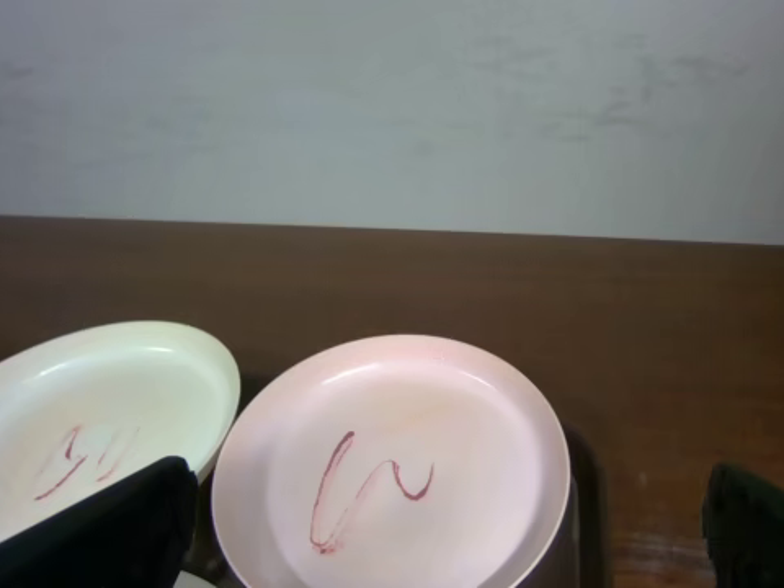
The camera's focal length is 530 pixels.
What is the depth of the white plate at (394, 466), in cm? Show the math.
True size ≈ 18.2 cm
Edge pixels: (218, 462), (567, 462)
Apparent size = 567 - 218 = 349 px
Depth = focal length · true size / apparent size = 530 · 18.2 / 349 = 27.6 cm
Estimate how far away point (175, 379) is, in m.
0.36
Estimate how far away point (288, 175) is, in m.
0.57
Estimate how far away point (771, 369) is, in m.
0.38
